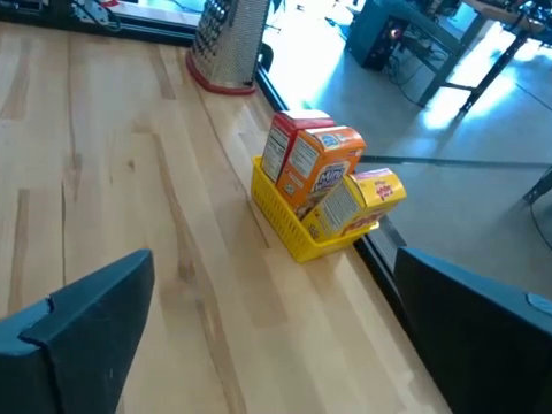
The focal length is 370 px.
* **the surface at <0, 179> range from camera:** 393 millimetres
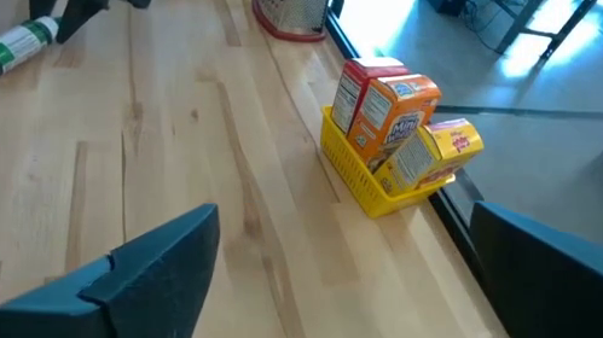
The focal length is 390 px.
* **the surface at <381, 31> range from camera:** 2762 millimetres
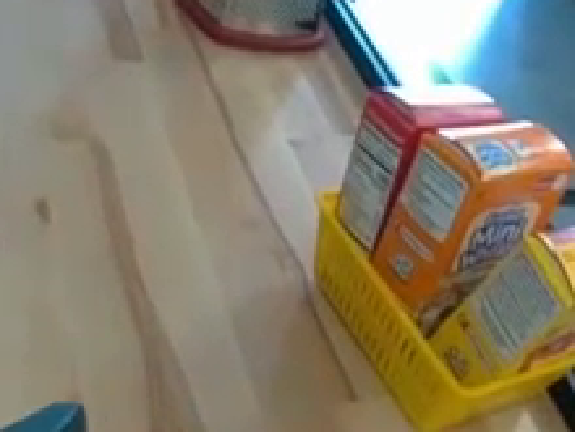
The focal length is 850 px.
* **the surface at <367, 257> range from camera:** 468 millimetres
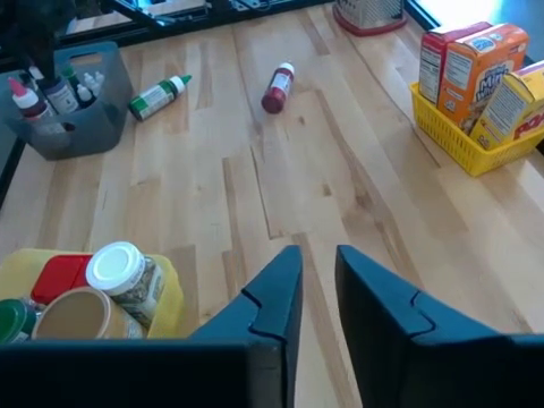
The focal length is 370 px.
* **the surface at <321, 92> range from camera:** 593 millimetres
